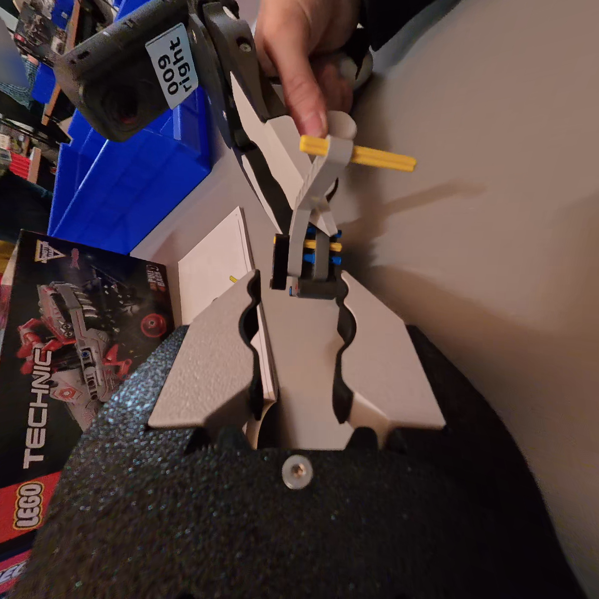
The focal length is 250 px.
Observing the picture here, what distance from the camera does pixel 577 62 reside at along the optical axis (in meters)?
0.125

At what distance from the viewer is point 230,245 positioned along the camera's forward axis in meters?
0.269

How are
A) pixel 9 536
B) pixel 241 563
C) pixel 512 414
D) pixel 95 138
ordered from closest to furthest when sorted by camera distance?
pixel 241 563 → pixel 512 414 → pixel 9 536 → pixel 95 138

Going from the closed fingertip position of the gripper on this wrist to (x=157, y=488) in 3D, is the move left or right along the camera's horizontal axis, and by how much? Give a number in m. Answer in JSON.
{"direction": "left", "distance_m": 0.027}

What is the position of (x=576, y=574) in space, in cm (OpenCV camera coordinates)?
(11.1, 11.0, 10.1)

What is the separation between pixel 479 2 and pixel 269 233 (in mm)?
205

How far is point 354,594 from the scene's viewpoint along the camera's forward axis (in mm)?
37

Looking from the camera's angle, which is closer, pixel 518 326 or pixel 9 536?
pixel 518 326

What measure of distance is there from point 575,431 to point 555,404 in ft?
0.038

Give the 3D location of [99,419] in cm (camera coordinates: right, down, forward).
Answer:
(-5.2, 3.1, 6.6)

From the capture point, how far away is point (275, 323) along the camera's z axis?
21.8 centimetres

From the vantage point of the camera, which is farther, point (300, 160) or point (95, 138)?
point (95, 138)

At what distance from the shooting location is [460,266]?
0.142 metres

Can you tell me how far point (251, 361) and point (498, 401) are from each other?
125 millimetres

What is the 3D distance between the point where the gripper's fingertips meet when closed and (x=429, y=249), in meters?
0.081

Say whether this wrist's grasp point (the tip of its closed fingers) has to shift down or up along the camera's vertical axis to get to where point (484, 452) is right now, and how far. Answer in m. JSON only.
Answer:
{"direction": "down", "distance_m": 0.049}

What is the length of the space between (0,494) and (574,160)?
0.378 metres

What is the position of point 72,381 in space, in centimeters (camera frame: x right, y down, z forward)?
(-19.5, 7.1, 21.6)

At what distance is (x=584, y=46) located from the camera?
0.124 meters

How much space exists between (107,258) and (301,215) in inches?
11.35

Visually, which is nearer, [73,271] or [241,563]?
[241,563]

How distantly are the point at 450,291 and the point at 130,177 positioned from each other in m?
0.355

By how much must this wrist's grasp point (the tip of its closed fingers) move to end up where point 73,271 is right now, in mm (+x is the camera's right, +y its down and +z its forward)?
(-238, -15, 112)

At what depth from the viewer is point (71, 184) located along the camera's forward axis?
0.438 m

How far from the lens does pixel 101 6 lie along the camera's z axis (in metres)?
2.605

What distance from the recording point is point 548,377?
0.114 metres

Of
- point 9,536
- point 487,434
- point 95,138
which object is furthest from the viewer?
point 95,138
